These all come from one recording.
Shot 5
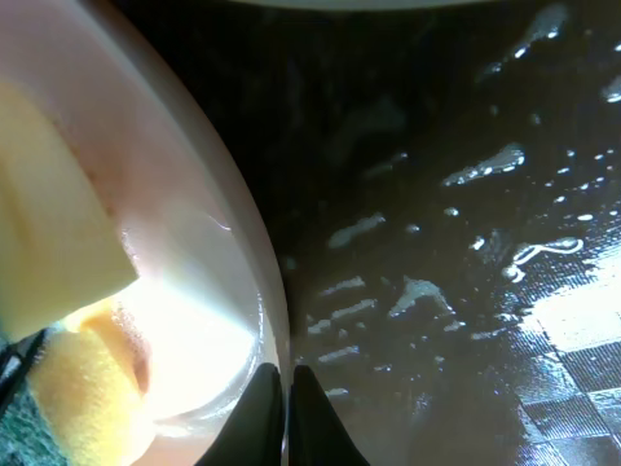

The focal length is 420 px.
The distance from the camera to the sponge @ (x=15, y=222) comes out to 7.4 centimetres.
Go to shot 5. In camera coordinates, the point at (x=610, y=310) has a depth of 7.9 centimetres.
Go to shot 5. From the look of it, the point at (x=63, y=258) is 7.7 centimetres from the camera.
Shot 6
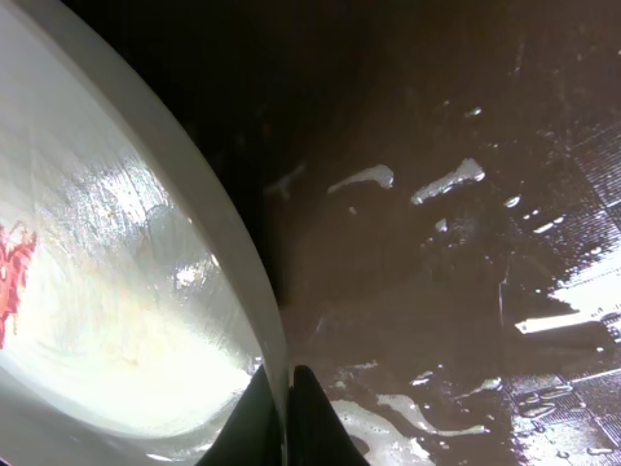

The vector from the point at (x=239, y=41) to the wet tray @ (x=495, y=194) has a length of 5.5 centimetres.
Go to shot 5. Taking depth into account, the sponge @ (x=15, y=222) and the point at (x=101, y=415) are 6.7 centimetres apart.
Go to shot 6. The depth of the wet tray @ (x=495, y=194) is 8.0 centimetres.
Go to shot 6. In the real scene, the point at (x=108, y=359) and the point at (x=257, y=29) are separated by 10.5 centimetres, point to point.
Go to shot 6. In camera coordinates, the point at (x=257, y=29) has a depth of 7.4 centimetres.
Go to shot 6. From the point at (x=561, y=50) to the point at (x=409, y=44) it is 2.3 centimetres.
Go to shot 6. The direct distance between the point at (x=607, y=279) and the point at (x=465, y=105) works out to 4.4 centimetres.
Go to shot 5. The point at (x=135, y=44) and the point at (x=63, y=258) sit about 4.4 centimetres from each other.
